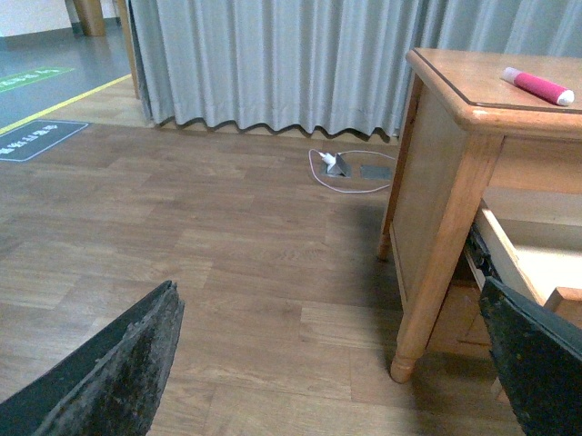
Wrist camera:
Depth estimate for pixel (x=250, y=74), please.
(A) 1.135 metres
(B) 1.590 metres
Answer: B
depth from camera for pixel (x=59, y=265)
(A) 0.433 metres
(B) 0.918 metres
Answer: B
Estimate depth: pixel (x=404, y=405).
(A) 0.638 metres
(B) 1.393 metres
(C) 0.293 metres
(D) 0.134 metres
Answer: A
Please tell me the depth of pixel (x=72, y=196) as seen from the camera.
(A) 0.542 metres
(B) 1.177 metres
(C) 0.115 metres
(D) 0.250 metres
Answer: B
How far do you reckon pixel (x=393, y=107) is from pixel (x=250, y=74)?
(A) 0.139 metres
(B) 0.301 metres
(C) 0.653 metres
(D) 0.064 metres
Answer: C
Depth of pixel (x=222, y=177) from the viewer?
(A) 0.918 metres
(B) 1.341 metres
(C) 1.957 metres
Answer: B
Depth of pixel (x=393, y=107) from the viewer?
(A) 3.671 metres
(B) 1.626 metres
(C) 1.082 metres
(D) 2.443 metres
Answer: B
